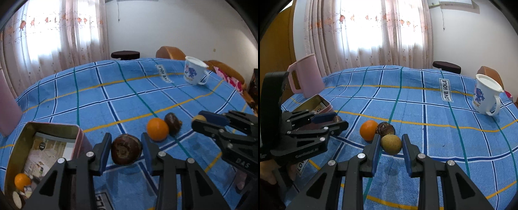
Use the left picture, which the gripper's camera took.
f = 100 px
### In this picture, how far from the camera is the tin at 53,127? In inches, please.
~5 inches

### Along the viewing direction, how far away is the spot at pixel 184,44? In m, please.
~1.68 metres

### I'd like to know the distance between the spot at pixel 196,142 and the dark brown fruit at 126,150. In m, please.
~0.14 metres

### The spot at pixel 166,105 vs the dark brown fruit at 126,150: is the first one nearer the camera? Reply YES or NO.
NO

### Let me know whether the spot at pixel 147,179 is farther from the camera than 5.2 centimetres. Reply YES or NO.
YES

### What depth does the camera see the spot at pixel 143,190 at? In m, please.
~0.10 metres

